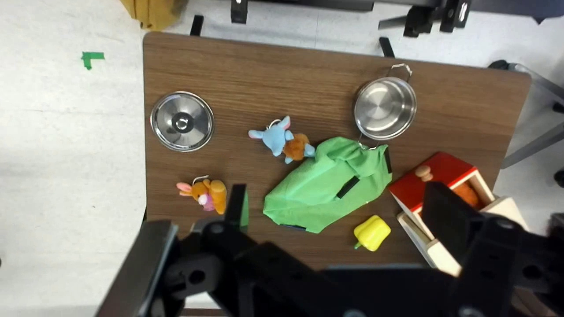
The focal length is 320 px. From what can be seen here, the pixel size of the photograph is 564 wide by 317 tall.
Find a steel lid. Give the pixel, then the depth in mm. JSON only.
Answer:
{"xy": [181, 120], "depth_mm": 512}

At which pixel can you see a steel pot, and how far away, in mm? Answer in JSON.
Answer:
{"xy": [386, 108], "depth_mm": 530}

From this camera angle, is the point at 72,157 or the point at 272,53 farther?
the point at 72,157

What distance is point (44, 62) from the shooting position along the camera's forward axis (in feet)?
3.850

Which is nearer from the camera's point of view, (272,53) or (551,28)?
(272,53)

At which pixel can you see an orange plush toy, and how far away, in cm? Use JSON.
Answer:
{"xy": [216, 193], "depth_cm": 53.0}

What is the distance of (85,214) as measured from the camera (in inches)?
54.24

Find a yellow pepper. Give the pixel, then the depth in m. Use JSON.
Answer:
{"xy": [372, 232], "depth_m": 0.599}

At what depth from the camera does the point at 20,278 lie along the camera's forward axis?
146.6 centimetres

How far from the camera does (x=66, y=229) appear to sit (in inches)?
54.98

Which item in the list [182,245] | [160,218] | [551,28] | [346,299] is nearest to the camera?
[346,299]

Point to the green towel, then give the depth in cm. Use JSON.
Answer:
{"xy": [317, 193], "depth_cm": 57.1}

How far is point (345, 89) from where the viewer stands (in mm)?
520

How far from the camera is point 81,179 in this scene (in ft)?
4.342

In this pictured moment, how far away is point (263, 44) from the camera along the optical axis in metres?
0.490

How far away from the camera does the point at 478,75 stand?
0.529 m

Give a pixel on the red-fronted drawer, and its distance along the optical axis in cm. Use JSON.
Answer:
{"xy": [441, 170], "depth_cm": 55.1}

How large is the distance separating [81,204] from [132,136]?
38.3cm

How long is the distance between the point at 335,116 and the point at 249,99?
0.469ft

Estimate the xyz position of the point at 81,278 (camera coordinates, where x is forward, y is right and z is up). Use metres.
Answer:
(1.489, -0.923, -0.549)

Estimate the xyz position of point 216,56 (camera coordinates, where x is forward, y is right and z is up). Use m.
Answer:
(0.489, -0.099, 0.156)

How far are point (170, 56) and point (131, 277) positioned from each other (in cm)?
46.1

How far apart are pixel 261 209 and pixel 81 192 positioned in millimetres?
1102
